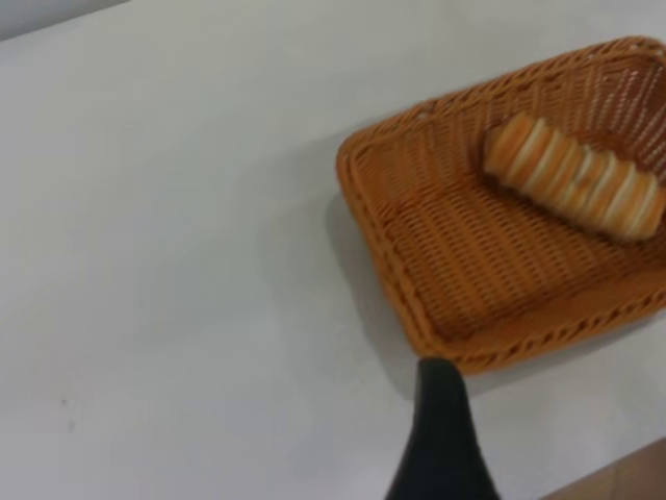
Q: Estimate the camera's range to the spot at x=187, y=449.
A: 46.3 cm or so.
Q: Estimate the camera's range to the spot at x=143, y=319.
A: 50.3 cm or so.
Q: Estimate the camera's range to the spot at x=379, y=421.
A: 47.5 cm or so.
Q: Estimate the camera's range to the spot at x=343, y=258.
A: 52.9 cm or so.
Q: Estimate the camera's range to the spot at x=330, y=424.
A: 47.3 cm or so.
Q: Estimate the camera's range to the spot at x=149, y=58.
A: 60.8 cm or so.
